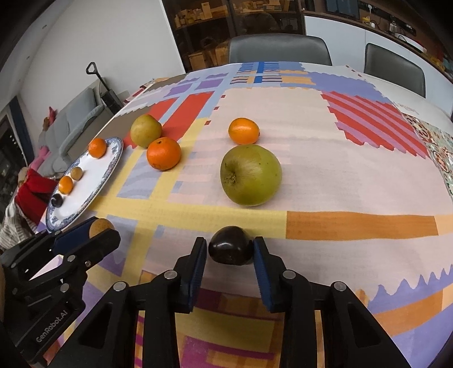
- the green fruit at <250, 170>_width (cm): 4.7
- the green fruit at <250, 170> depth value (cm): 11.7
- depth to the tan round fruit at <99, 225> (cm): 11.4
